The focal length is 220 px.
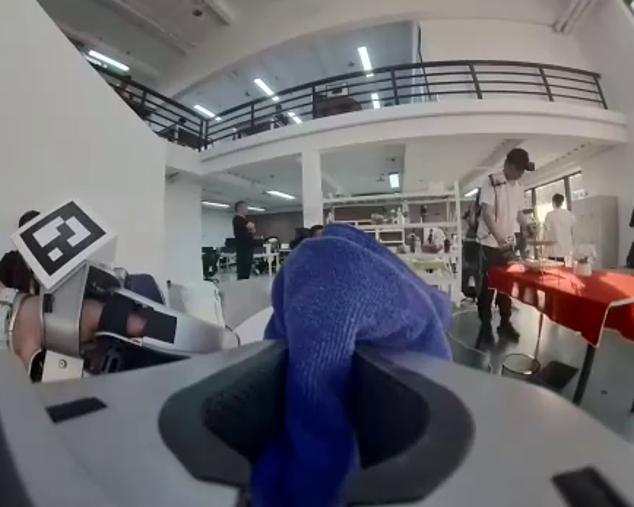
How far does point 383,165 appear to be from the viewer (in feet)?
14.00

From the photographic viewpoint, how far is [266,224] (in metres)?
8.29

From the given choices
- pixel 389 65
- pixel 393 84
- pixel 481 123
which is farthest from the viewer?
pixel 389 65

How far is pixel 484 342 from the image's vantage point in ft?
5.40

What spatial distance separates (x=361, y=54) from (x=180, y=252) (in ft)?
21.27

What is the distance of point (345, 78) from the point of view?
9.582 ft

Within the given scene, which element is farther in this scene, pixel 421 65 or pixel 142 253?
pixel 421 65

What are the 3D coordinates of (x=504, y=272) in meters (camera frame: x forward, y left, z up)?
(1.298, -1.333, -0.162)

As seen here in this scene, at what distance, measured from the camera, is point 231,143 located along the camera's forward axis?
11.339 feet

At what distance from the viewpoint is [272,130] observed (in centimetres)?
315.2

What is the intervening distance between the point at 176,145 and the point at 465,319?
5233 mm

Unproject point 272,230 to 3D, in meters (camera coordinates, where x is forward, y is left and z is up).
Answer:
(8.235, 1.692, 0.876)

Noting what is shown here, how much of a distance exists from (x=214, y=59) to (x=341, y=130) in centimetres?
395.8

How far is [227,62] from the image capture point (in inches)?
142.57

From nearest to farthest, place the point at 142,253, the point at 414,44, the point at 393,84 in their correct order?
the point at 142,253 < the point at 393,84 < the point at 414,44

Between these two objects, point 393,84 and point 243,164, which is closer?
point 393,84

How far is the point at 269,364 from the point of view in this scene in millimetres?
97

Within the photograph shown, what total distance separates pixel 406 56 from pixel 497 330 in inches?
241.74

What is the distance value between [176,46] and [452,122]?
6.57m

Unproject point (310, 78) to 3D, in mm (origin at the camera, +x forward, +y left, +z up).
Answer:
(5129, 190, 4940)

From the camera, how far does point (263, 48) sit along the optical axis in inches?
130.02

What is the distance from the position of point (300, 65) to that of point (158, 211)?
5.47 meters
